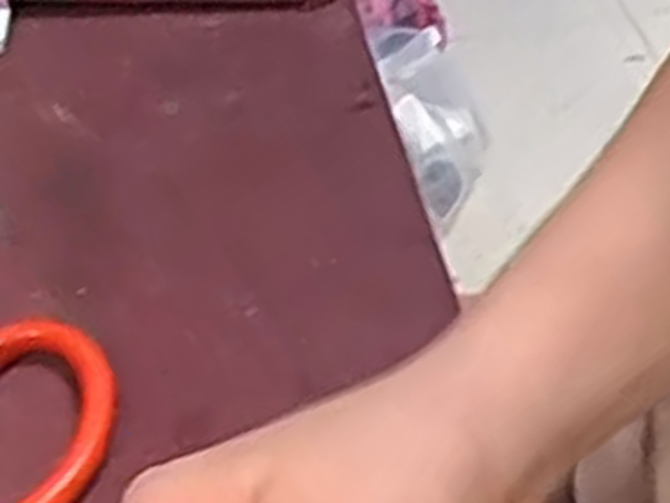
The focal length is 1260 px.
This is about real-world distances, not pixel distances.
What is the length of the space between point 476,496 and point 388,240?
173 millimetres

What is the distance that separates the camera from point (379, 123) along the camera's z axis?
46.6 cm

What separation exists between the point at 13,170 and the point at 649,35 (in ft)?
4.665

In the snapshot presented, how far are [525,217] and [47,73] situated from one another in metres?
1.067

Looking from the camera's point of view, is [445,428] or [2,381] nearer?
[445,428]

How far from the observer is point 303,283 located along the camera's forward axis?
408 mm

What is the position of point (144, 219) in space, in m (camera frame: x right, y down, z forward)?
(-0.065, -0.011, 0.433)

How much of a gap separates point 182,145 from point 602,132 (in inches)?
46.69

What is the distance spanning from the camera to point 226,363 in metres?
0.384

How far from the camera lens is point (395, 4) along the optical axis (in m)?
1.577

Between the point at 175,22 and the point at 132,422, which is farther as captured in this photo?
the point at 175,22

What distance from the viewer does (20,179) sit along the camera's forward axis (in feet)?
1.472

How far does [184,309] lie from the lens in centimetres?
40.0

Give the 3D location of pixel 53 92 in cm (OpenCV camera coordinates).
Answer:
(-10.9, -6.1, 48.5)

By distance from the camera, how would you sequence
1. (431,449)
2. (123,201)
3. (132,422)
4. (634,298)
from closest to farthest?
(431,449) < (634,298) < (132,422) < (123,201)

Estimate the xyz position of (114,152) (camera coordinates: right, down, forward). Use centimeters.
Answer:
(-8.1, -3.6, 46.1)

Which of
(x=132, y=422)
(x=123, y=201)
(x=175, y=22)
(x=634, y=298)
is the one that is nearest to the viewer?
(x=634, y=298)

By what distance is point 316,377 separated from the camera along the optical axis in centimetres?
38.6

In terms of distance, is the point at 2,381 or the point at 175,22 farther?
the point at 175,22

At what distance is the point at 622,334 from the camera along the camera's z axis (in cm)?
29.1

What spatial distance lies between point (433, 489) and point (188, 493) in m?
0.050

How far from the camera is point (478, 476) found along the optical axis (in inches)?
10.22

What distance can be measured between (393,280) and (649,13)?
59.05 inches
